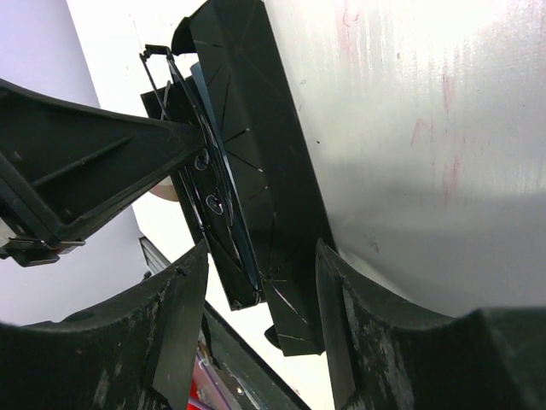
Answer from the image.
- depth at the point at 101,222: 15.1 cm.
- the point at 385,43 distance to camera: 10.5 cm.
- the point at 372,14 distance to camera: 10.5 cm.
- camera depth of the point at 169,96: 18.3 cm.
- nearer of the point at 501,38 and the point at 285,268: The point at 501,38.
